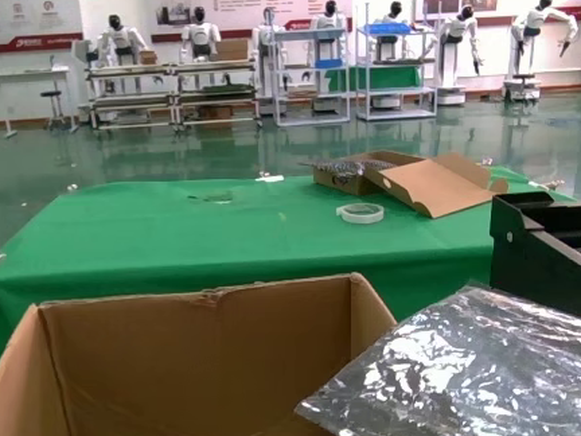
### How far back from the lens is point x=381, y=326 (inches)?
13.6 in

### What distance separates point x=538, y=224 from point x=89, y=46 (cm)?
683.2 cm

